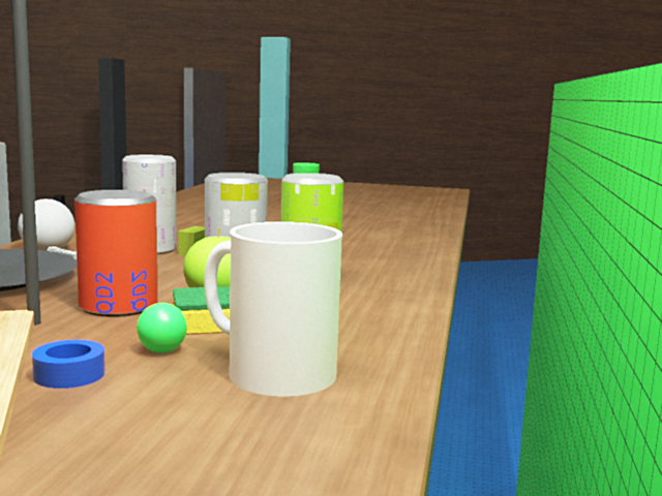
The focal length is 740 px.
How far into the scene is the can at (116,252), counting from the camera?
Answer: Roughly 0.67 m from the viewpoint.
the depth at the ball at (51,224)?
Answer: Depth: 0.91 m.
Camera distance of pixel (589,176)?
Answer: Looks like 1.05 m.
